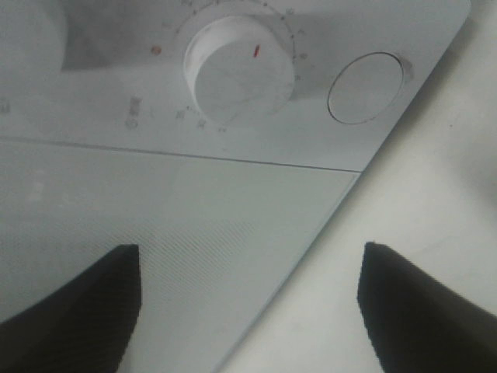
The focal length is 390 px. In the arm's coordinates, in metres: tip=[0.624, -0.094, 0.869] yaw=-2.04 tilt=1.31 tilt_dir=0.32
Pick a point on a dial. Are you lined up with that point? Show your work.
Dial: pixel (239, 66)
Spot straight below the gripper: (494, 286)
Gap right in the picture ≈ 0.016 m (measured parallel to the ground, though from here the point appears left of the landing spot)
Gap up in the picture ≈ 0.063 m
Picture right, in the arm's axes = (cos(yaw), sin(yaw)) = (cos(-2.04), sin(-2.04)) = (-0.452, -0.892)
Picture up, in the arm's axes = (-sin(yaw), cos(yaw)) = (0.892, -0.452)
Move = gap right × picture right + gap up × picture up = 0.016 × (-0.452, -0.892) + 0.063 × (0.892, -0.452) = (0.049, -0.043) m
Goal = tip + move = (0.624, -0.094) + (0.049, -0.043) = (0.673, -0.137) m
Length of the move = √(0.049² + (-0.043)²) = 0.065 m
Lined up (within 0.02 m)? 0.065 ≥ 0.02, so no
